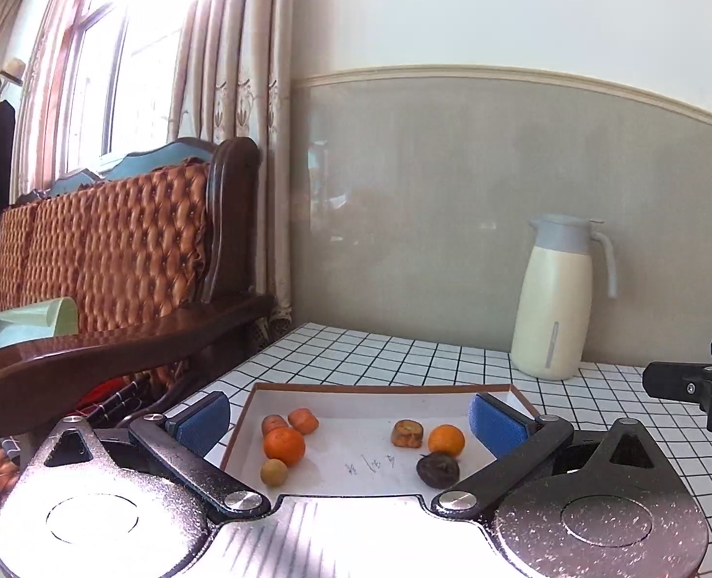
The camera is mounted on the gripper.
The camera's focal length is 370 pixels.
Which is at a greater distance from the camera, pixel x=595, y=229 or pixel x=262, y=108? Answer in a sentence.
Given pixel x=595, y=229 and pixel x=262, y=108, the farther one from the lens is pixel x=262, y=108.
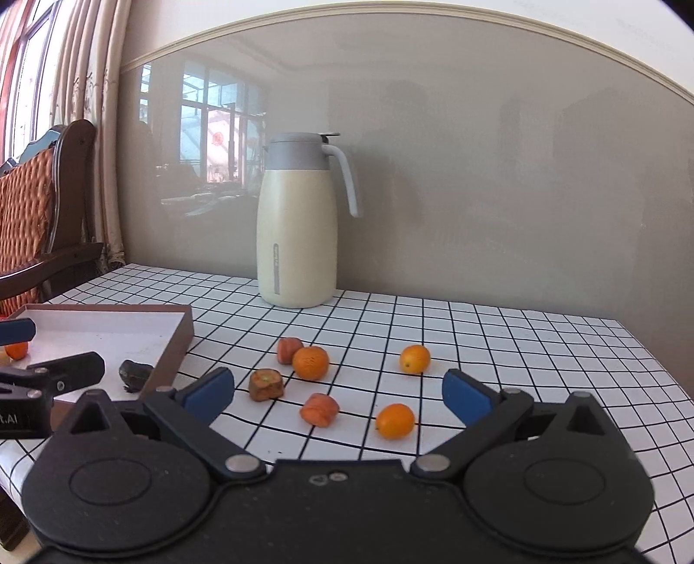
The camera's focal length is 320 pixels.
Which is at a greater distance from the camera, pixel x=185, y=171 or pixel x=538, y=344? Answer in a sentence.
Given pixel x=185, y=171 and pixel x=538, y=344, the farther one from the lens is pixel x=185, y=171.
